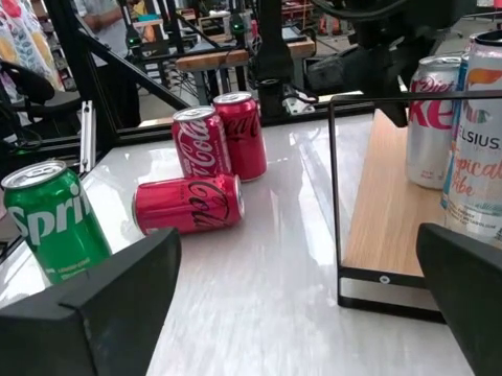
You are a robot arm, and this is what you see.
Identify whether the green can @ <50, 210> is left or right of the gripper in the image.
left
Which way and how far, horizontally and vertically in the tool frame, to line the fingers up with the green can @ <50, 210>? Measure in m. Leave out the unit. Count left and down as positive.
[0.206, 0.071]
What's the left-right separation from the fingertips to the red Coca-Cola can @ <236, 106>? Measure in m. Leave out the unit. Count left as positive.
0.049
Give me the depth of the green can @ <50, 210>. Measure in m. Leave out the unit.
0.309
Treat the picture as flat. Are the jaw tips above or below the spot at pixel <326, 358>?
above
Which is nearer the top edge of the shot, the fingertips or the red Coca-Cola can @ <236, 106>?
the red Coca-Cola can @ <236, 106>
